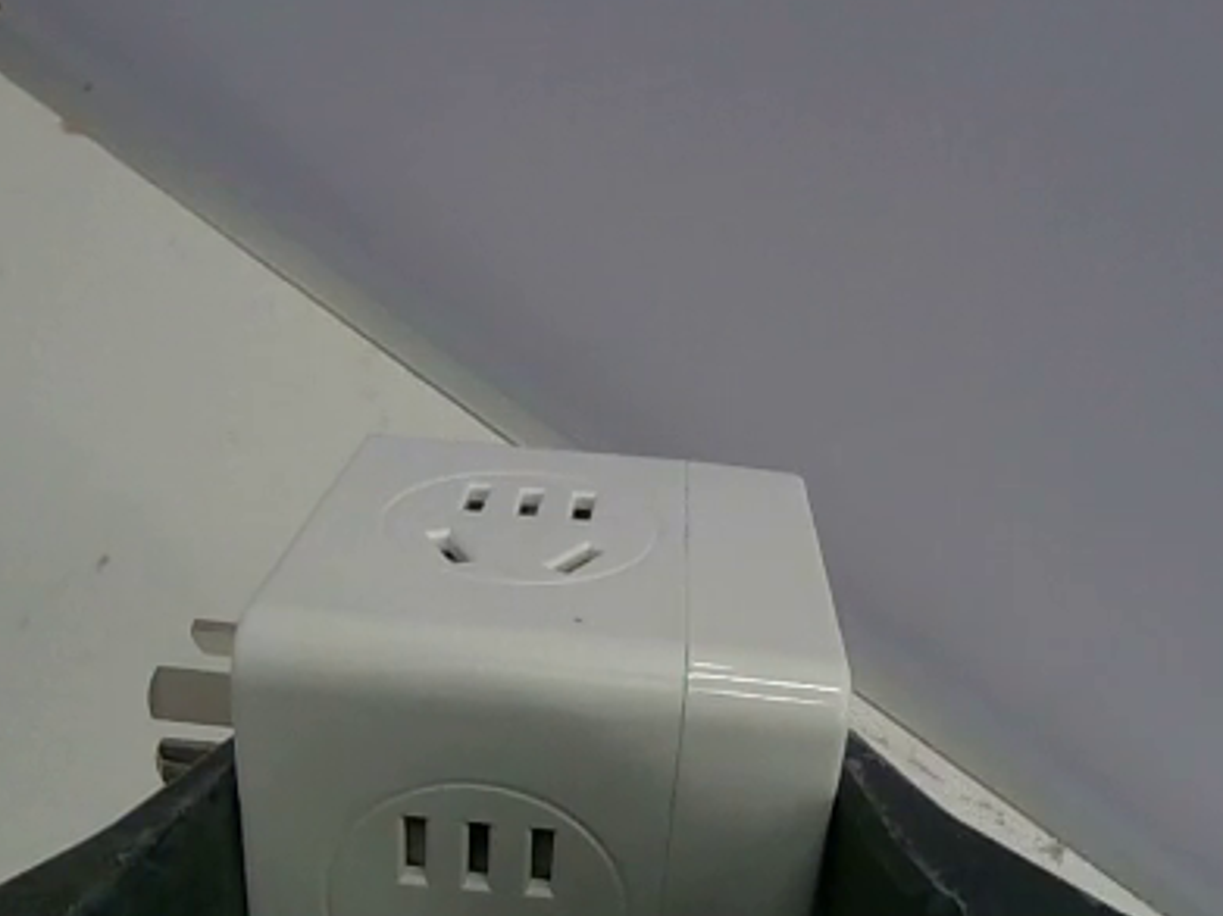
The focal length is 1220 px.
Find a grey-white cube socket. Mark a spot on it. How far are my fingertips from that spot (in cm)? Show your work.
Where the fingertips would meet: pixel (546, 749), depth ≈ 14.8 cm
Grey-white cube socket: pixel (542, 686), depth ≈ 11.3 cm
Ahead = object depth - fingertip depth = 11.3 - 14.8 = -3.5 cm
Right of the fingertips ≈ 0.2 cm
Down from the fingertips ≈ -1.2 cm
Total distance = sqrt(ahead^2 + right^2 + down^2) = sqrt((-3.5)^2 + 0.2^2 + (-1.2)^2) = 3.7 cm
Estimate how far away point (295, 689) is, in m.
0.115
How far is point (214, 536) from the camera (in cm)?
44.7
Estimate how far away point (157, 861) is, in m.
0.104
